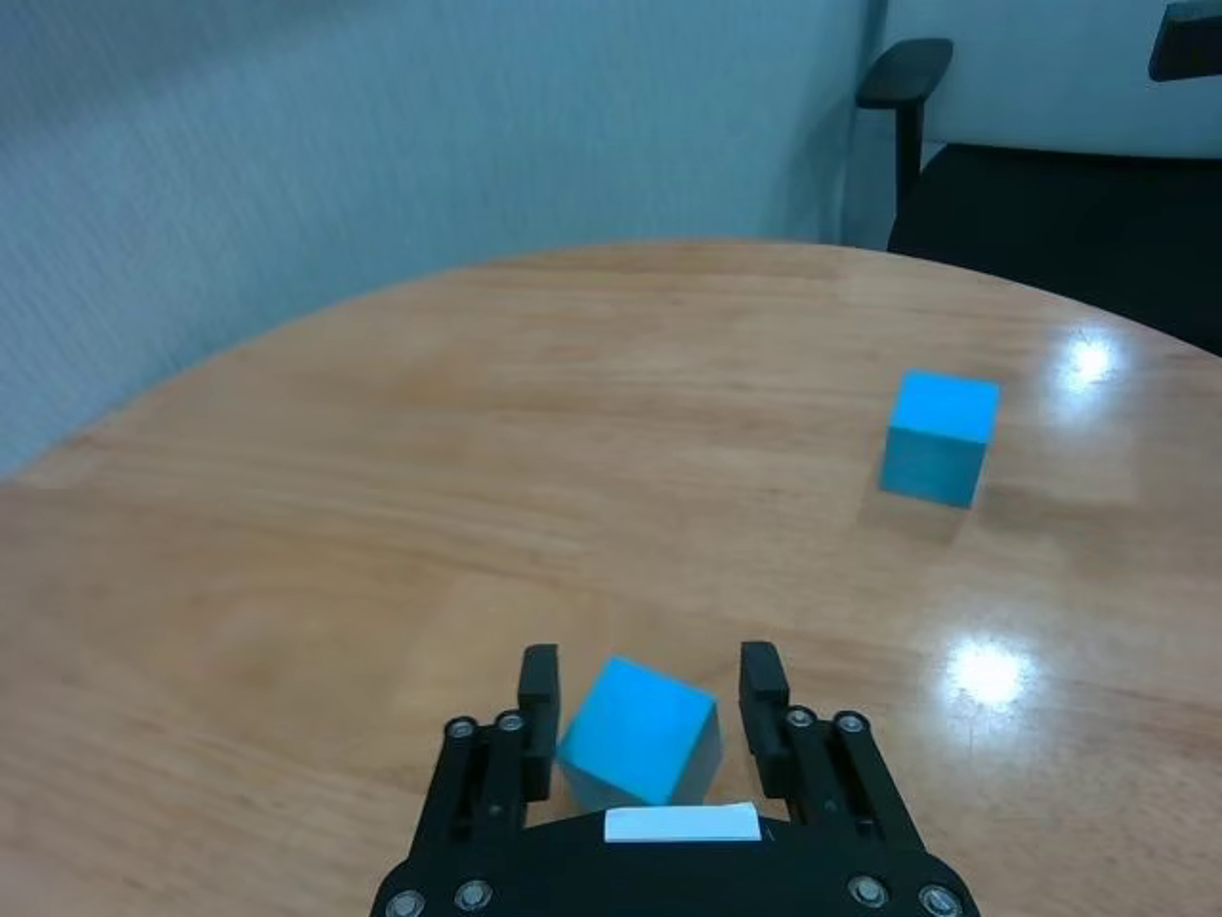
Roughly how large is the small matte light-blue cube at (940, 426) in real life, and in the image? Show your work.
Actual size ≈ 4.1 cm
Endpoints: (924, 497), (953, 376)
Size in the image = √((953 - 924)² + (497 - 376)²) = 124 px
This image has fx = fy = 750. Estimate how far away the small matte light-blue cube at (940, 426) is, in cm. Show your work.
Depth = focal length · actual size / size in the image = 750 · 4.1 / 124 = 24.8 cm
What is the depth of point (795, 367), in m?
0.315
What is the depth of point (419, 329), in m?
0.382
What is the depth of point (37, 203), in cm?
32.5
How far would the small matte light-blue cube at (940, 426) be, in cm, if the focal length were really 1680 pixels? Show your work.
Depth = focal length · actual size / size in the image = 1680 · 4.1 / 124 = 55.5 cm
